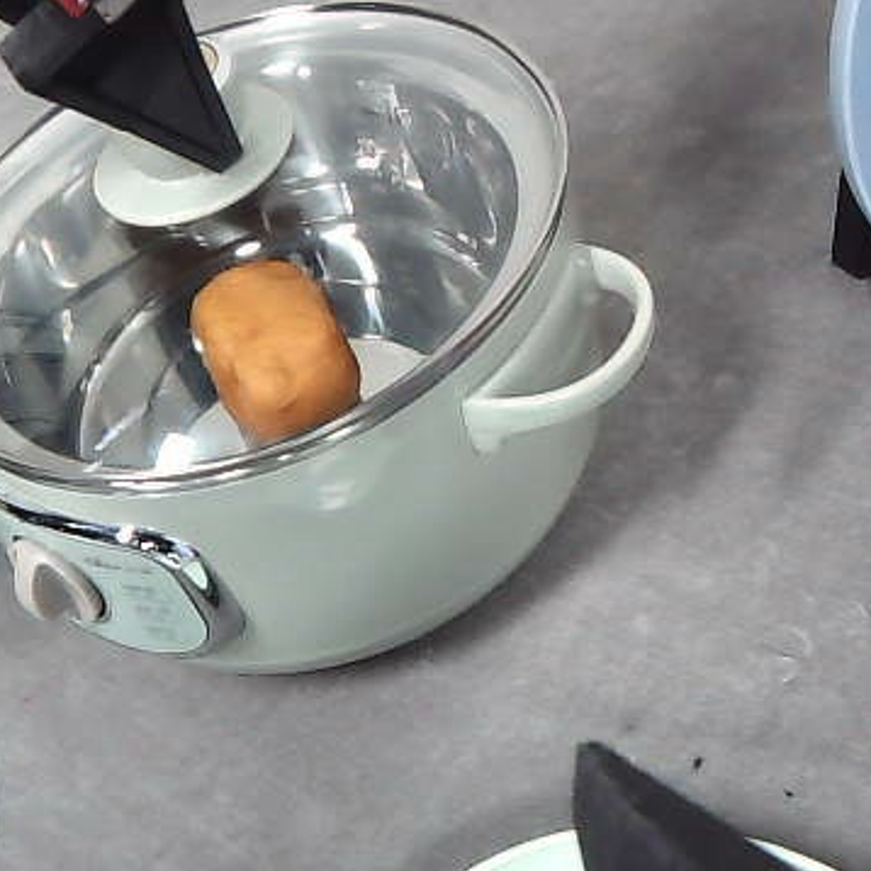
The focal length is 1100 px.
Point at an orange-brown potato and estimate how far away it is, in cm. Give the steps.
Location: (283, 366)
Edge pixels: (211, 378), (331, 318)
Apparent size = √((331 − 211)² + (378 − 318)²) = 134 px
Real size ≈ 5.1 cm
Distance from the camera = focal length × real size ÷ apparent size = 1100 × 5.1 ÷ 134 = 41.9 cm
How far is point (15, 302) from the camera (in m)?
0.448
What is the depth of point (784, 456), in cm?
42.3
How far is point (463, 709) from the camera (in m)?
0.401
